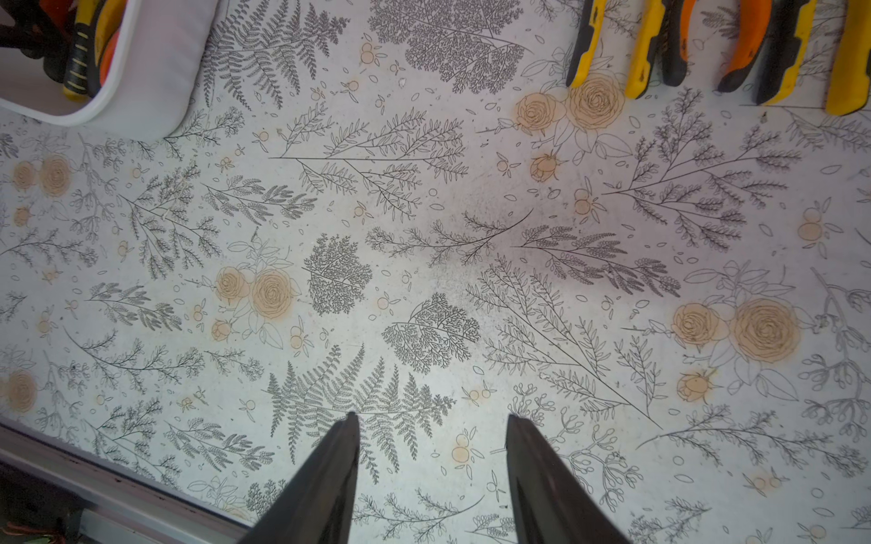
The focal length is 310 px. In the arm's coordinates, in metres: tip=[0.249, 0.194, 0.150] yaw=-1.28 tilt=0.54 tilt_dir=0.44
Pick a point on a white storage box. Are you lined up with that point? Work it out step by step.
White storage box: at (137, 106)
Spot straight below the gripper: (447, 350)
Error right in the picture ≈ -0.235 m
Error up in the picture ≈ 0.171 m
Picture right, in the arm's axes = (cos(yaw), sin(yaw)) = (cos(-1.28), sin(-1.28)) = (0.287, -0.958)
Picture up, in the arm's axes = (-sin(yaw), cos(yaw)) = (0.958, 0.287)
Move = error right × picture right + error up × picture up = -0.235 × (0.287, -0.958) + 0.171 × (0.958, 0.287) = (0.096, 0.274) m
New position = tip + move = (0.249, 0.194) + (0.096, 0.274) = (0.345, 0.468) m
Distance to move = √(0.096² + 0.274²) = 0.290 m
Lined up (within 0.02 m)? 0.290 ≥ 0.02, so no
